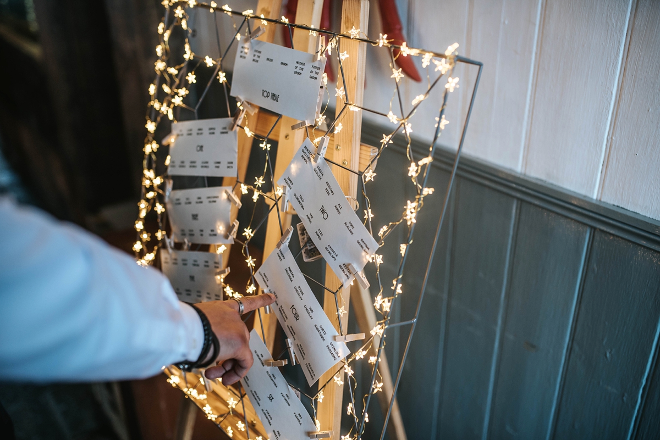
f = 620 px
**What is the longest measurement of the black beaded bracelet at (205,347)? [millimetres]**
approximately 67 mm

